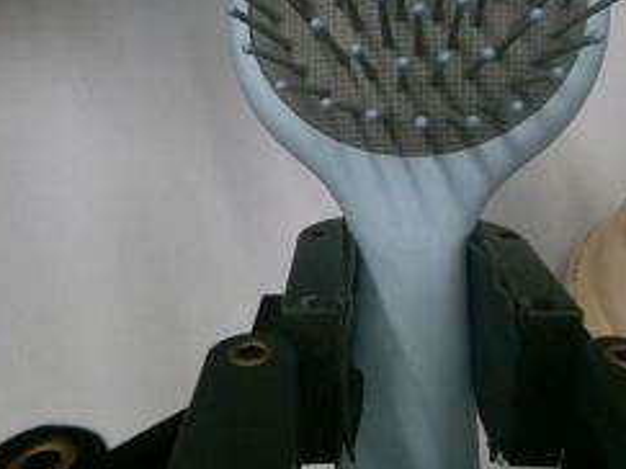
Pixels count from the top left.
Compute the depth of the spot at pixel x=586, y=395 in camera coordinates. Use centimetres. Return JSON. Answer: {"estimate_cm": 6.0}
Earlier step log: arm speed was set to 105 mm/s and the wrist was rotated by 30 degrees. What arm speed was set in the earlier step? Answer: 105 mm/s
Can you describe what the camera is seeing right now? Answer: A black two-fingered gripper has its jaws on either side of the handle of a pale blue hairbrush with a grey bristle pad. The background is a plain white surface. Part of a cream-colored object shows at the right edge.
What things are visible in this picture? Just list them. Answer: Hairbrush, black gripper jaws, white surface, part of a cream-colored object
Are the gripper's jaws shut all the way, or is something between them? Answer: They are not fully shut, because the brush handle is between them.
